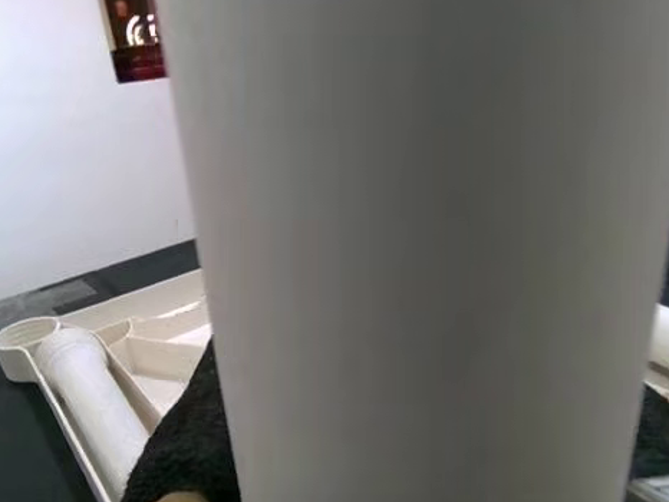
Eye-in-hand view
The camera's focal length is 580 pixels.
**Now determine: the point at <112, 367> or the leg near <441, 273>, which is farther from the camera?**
point at <112, 367>

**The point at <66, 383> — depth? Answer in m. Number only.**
0.426

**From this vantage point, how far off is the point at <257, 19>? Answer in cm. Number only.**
4.4

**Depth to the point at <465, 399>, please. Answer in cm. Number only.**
5.1

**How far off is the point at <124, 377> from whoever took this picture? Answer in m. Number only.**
0.435

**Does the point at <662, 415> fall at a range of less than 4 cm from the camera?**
no

